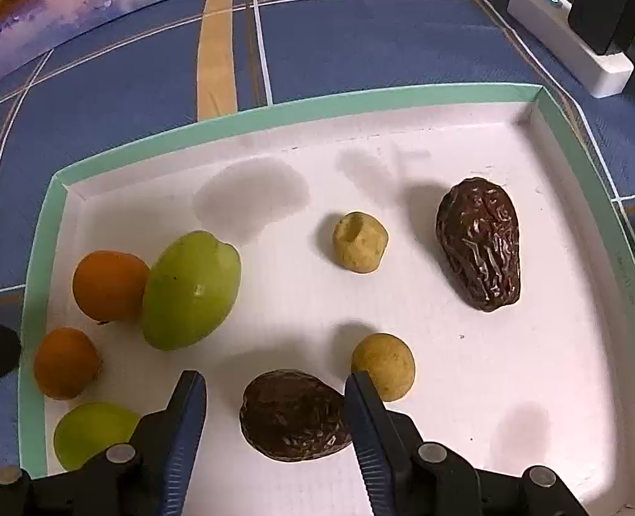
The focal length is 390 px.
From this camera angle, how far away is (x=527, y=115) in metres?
0.193

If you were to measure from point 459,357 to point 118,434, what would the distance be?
14.2 cm

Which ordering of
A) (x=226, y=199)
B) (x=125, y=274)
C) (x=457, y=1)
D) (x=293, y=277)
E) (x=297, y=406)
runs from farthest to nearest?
(x=457, y=1) > (x=226, y=199) > (x=293, y=277) > (x=125, y=274) > (x=297, y=406)

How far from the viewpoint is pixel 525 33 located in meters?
0.240

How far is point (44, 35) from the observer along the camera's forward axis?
28.9 cm

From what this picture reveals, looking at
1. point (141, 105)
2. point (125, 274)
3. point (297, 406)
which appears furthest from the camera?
point (141, 105)

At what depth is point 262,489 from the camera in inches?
5.43

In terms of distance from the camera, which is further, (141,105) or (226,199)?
(141,105)

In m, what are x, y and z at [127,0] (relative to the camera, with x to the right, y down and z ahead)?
(-0.181, -0.267, 0.290)

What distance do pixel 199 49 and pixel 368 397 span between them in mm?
262

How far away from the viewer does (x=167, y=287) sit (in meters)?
0.142

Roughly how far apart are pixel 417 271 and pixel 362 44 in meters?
0.164

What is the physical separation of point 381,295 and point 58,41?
0.421m

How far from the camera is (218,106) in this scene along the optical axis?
0.218 meters

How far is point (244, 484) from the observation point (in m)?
0.139

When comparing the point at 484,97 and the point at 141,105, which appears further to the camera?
the point at 141,105

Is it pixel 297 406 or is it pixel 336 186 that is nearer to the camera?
pixel 297 406

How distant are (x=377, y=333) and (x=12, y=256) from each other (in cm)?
23.4

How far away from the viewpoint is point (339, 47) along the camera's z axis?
0.759 ft

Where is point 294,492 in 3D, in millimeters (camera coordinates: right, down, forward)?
(-7, 96, 137)

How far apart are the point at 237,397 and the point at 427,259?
4.11 inches

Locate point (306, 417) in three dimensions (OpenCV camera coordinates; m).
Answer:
(-0.003, 0.054, 0.122)

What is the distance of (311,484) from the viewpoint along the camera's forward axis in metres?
0.138
